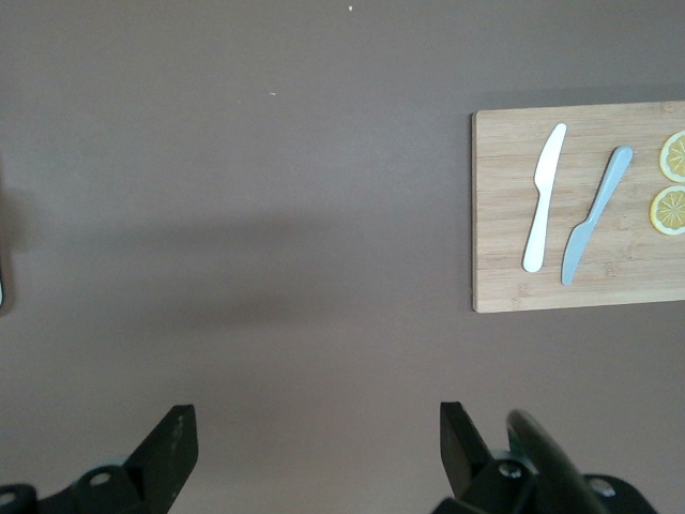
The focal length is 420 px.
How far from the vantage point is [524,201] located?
19.12 inches

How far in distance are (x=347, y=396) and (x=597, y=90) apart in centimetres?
47.7

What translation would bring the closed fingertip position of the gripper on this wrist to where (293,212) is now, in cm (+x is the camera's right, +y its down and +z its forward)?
(-5.0, -11.4, 32.6)

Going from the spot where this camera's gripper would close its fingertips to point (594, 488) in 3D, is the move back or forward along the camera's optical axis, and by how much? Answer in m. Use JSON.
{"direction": "back", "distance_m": 0.069}

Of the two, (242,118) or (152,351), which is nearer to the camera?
(242,118)

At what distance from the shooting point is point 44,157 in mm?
469

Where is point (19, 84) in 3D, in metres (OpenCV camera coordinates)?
(-0.361, -0.194, 0.456)

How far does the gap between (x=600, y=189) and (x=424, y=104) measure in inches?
9.15

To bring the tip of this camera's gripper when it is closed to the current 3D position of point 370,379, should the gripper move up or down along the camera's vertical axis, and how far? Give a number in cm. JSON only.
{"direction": "down", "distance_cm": 9.4}

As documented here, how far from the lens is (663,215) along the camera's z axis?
496mm

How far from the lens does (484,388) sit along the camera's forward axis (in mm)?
535

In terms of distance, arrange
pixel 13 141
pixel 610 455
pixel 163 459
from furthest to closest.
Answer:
pixel 610 455, pixel 13 141, pixel 163 459

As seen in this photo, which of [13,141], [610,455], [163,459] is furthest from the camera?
[610,455]

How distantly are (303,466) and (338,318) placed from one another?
0.21 meters

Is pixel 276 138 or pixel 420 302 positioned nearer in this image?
pixel 276 138

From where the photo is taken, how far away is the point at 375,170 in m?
0.49

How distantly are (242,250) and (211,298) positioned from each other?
0.233ft

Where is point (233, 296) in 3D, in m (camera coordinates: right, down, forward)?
(-0.135, 0.045, 0.503)

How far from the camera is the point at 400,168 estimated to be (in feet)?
1.60

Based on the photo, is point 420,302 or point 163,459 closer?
point 163,459

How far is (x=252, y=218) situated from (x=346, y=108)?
0.17 metres

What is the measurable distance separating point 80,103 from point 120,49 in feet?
0.25

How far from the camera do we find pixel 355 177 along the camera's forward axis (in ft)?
1.59

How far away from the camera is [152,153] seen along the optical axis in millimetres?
473

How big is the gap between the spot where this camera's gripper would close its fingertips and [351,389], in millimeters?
380

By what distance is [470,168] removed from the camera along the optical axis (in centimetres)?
48.9

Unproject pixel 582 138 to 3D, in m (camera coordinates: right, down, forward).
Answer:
(0.276, -0.139, 0.477)
